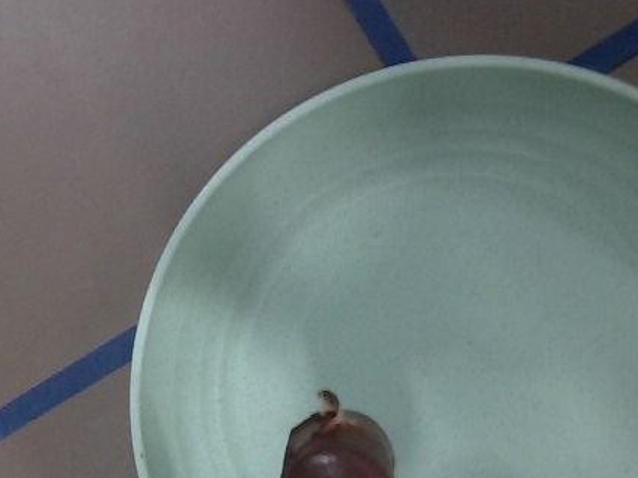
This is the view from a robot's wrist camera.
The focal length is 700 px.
For this image, is the point at (486, 399) less than 90 mm away from the camera? Yes or no?
no
distance camera the point at (42, 75)
In millimetres, please.
234 mm
What's the z-distance of the point at (562, 77) from the camera? In millimetres, please.
196 mm
